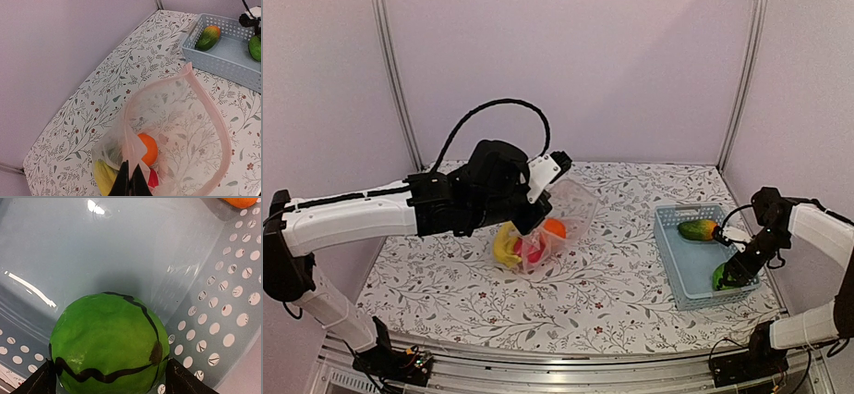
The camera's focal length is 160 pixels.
- How far is the striped green ball at x=107, y=343 from the fingertips, broken down into sideways, up-down and forward-back? Round it. Reply in plain English.
- I'd say 0.00 metres left, 0.03 metres up and 0.01 metres back.
